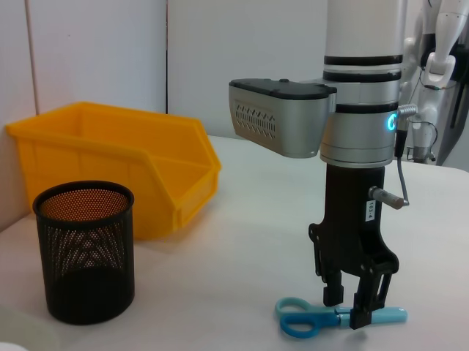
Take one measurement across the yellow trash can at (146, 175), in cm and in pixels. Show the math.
Physical span ≈ 24.5 cm
Endpoints: (18, 156), (217, 187)
Span in pixels = √((217 − 18)² + (187 − 156)²) = 201 px
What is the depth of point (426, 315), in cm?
43.2
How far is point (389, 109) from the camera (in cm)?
31.8
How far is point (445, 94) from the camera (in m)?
1.927
